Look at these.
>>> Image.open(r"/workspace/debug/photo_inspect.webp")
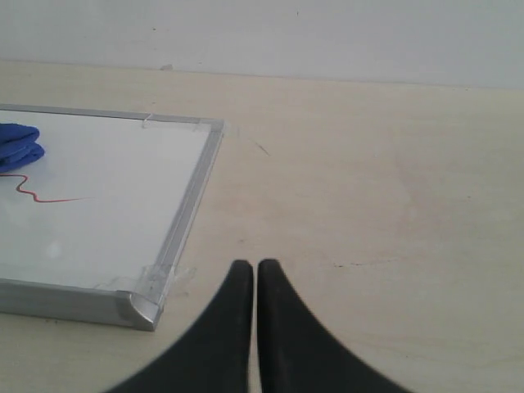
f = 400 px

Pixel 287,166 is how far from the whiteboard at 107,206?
19.4 cm.
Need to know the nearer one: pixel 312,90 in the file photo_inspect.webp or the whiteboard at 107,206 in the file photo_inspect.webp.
The whiteboard at 107,206 in the file photo_inspect.webp.
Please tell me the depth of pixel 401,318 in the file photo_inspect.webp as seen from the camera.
30.1 cm.
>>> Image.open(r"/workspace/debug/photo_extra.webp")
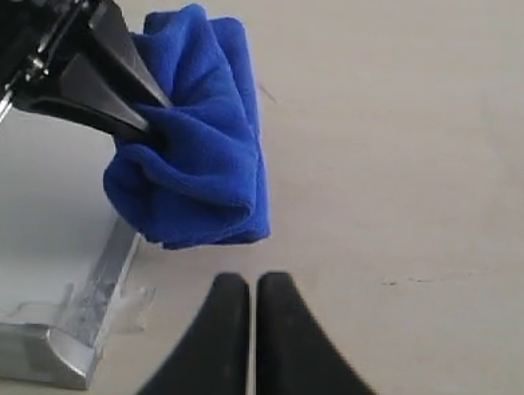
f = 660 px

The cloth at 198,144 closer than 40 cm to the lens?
Yes.
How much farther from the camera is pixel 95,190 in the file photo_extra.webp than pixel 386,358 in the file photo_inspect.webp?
12.0 cm.
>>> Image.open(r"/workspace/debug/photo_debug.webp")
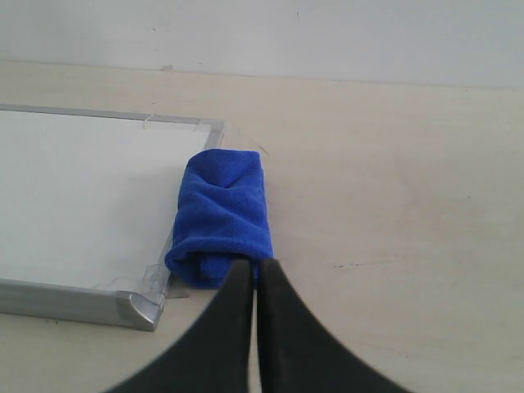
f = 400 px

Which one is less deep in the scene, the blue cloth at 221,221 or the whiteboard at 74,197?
The blue cloth.
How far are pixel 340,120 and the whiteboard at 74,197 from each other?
33.9 cm.
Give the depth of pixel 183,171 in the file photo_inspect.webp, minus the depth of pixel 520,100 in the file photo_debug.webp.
-15.5 cm.
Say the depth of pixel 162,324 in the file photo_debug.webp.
29.7 cm.
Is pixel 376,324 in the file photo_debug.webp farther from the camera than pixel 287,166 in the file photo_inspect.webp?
No.
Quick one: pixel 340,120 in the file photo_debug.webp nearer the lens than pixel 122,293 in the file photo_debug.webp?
No.
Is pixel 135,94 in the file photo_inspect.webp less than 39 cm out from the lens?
No.
